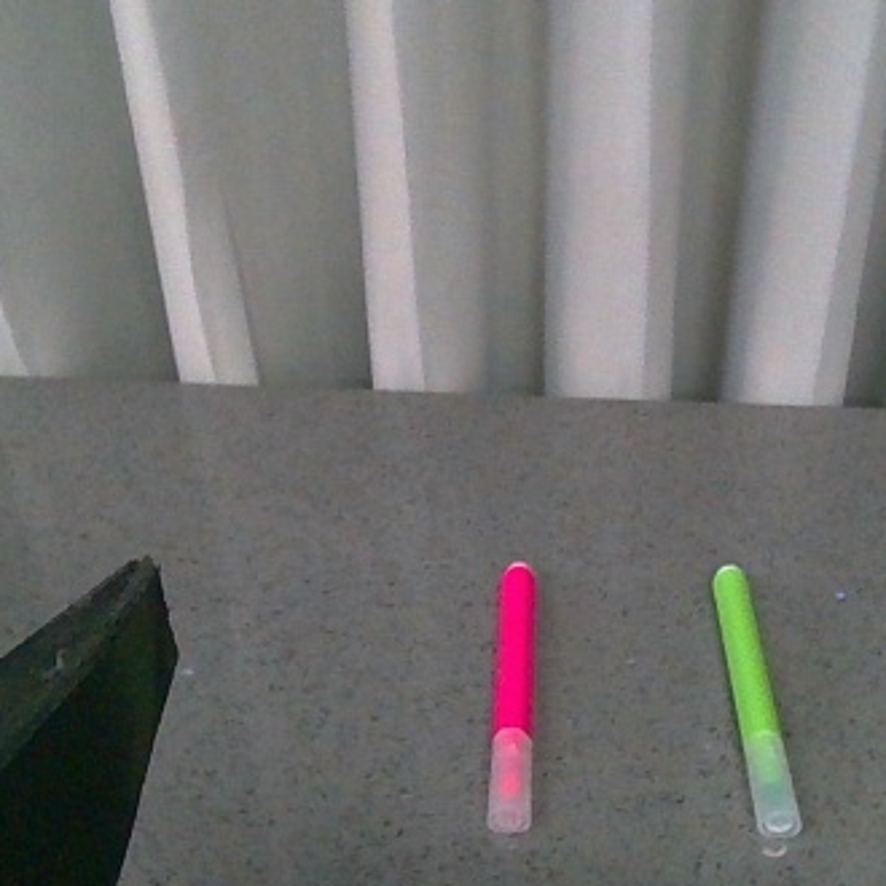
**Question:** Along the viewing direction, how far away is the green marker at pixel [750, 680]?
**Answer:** The green marker at pixel [750, 680] sits about 431 mm away.

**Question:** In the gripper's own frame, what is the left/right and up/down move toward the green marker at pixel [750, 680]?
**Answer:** The alignment correction needed for the green marker at pixel [750, 680] in the gripper frame is 91 mm to the right and 259 mm down.

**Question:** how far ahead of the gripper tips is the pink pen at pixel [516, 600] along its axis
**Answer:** It's 279 mm.

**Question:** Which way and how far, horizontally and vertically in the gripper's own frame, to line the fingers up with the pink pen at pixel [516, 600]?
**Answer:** The alignment correction needed for the pink pen at pixel [516, 600] in the tool frame is 3 mm to the left and 259 mm down.

